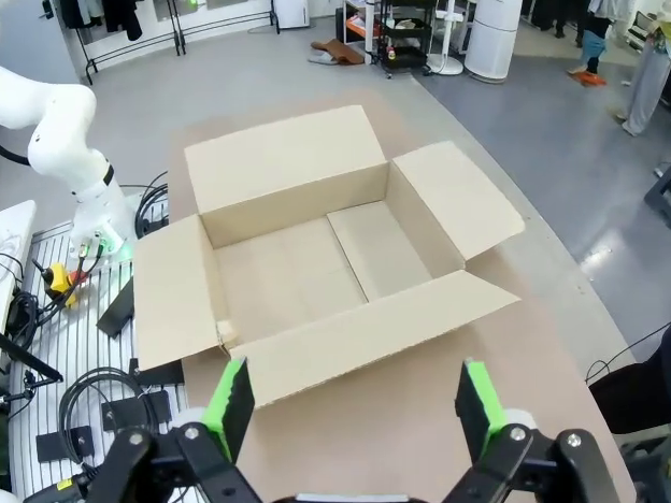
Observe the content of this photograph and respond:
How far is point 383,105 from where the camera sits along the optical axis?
97.7 centimetres

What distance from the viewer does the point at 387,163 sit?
680 millimetres

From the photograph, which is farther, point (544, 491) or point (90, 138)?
point (90, 138)

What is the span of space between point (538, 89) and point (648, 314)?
2255 millimetres

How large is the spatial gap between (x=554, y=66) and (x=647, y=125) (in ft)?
3.928

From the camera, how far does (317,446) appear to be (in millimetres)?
474

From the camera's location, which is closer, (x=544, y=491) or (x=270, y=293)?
(x=544, y=491)

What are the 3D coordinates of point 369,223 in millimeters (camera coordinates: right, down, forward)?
(63, -53, 714)

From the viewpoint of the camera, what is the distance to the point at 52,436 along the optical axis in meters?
0.561

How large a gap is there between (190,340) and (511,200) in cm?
200.1

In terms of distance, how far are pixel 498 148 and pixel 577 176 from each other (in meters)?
0.596

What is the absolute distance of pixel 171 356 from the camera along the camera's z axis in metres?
0.450

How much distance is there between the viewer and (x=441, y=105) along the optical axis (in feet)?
8.591

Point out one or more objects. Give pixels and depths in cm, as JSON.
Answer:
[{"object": "box", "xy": [313, 252], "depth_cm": 67.7}]

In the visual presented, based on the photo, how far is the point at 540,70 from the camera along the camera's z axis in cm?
319.6

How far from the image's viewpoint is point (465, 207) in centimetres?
58.0

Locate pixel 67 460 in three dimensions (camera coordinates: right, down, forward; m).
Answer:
(-0.530, 0.409, 0.539)

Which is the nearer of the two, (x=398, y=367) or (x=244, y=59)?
(x=398, y=367)
